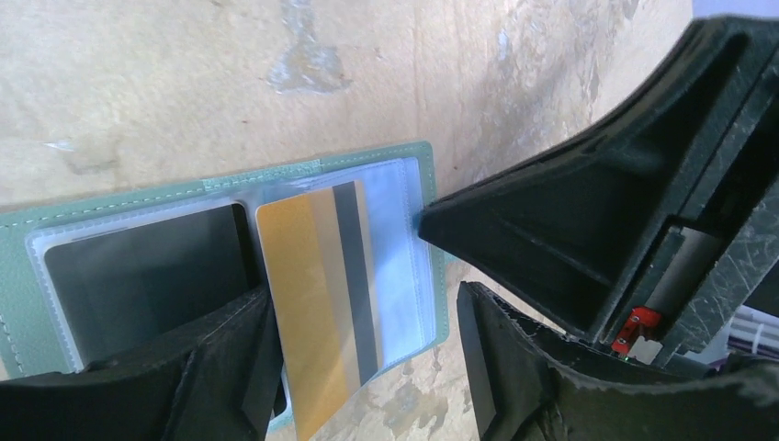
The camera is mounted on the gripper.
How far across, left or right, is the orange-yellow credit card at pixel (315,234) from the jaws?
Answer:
Left by 0.8 in
